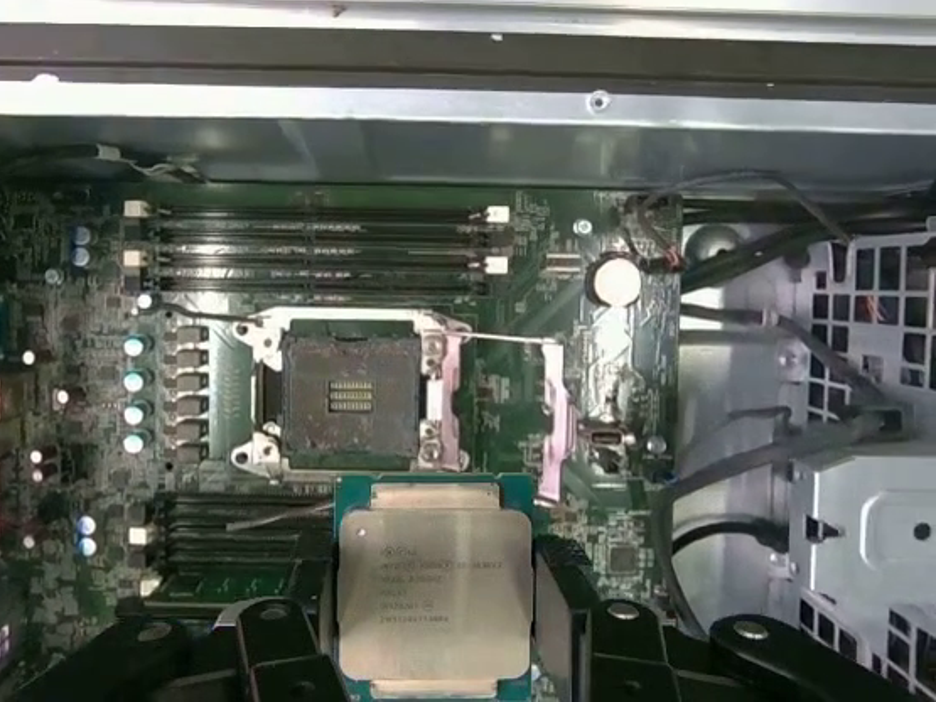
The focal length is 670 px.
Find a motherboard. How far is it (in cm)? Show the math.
Pixel: (233, 348)
Edge pixels: (23, 428), (675, 354)
Span in the image = sqrt((675 - 23)**2 + (428 - 354)**2) = 656 px
Real span ~ 29.0 cm
Depth = focal length * real span / span in the image = 670 * 29.0 / 656 = 29.6 cm
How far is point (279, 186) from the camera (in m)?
0.290
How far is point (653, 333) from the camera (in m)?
0.295
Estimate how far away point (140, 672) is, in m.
0.092
